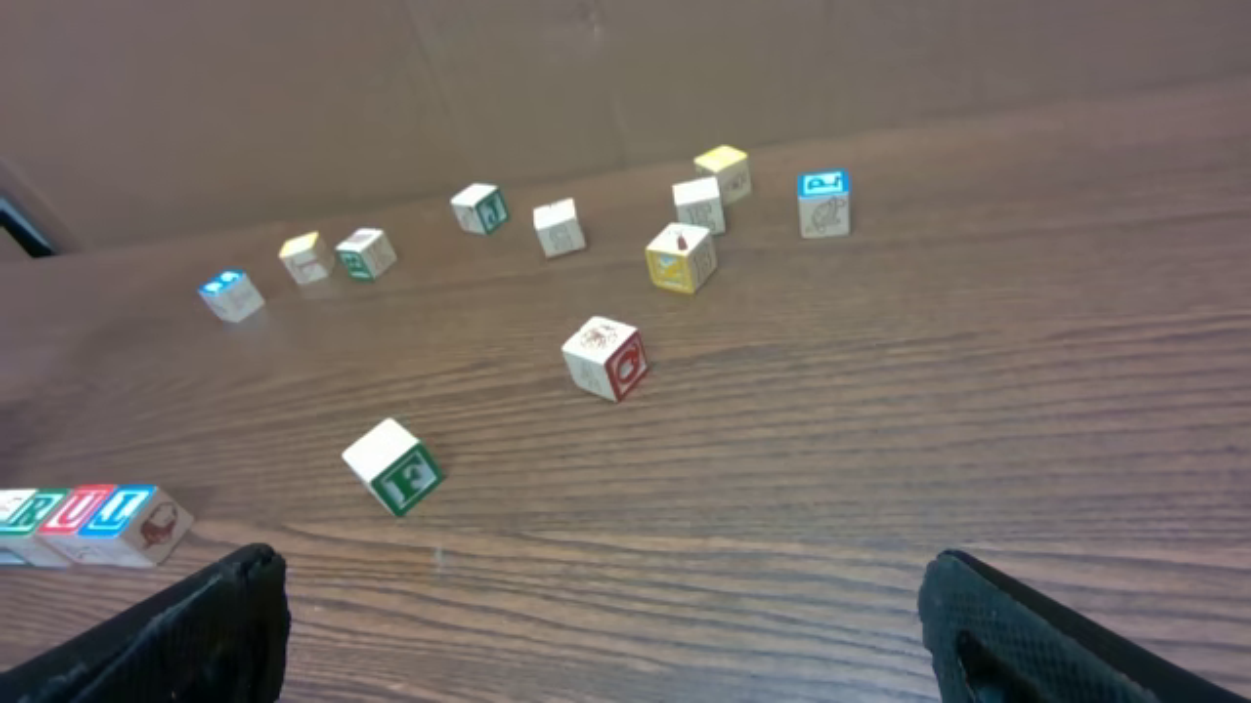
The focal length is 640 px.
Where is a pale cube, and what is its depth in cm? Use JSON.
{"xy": [606, 358], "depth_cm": 31.7}
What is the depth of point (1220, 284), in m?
0.292
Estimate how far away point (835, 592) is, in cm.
22.9
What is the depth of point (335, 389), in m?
0.410
